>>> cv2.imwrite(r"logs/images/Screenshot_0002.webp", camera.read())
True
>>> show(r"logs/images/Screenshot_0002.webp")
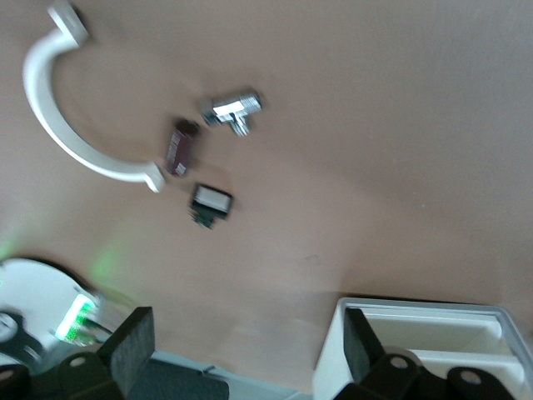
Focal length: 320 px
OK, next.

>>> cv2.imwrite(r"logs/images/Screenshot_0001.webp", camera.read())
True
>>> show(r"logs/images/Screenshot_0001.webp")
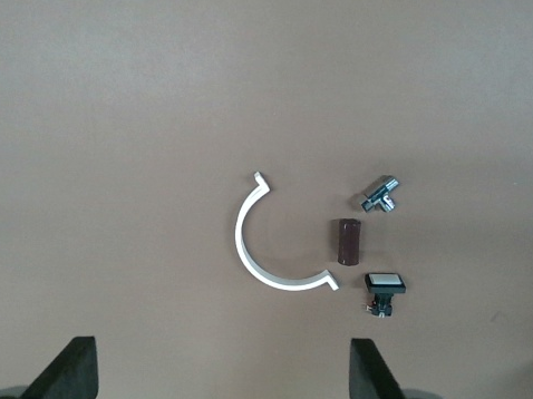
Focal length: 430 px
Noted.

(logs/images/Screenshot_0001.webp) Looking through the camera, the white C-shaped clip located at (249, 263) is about 614 mm away.
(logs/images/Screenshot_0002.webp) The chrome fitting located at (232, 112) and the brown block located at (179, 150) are 75 mm apart.
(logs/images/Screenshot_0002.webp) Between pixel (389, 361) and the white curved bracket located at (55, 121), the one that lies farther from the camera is the white curved bracket located at (55, 121).
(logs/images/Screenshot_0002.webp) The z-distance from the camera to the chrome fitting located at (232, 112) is 323 mm.
